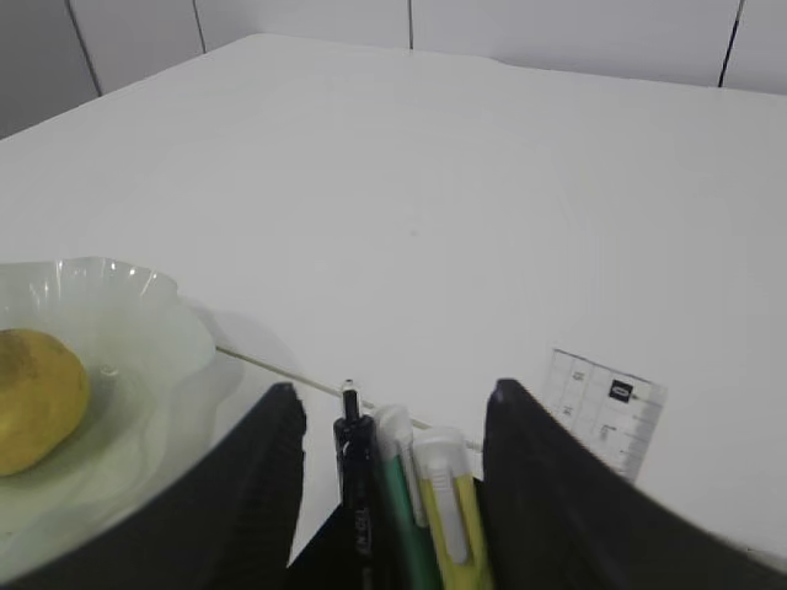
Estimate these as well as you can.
Leave the leftmost of the two items and take the other. Which one gets taken, the black pen @ (357, 466) or the pear @ (38, 398)?
=> the black pen
If the image is turned a quarter turn clockwise, does the black pen @ (357, 466) end up higher or lower than the pear @ (38, 398)?
=> lower
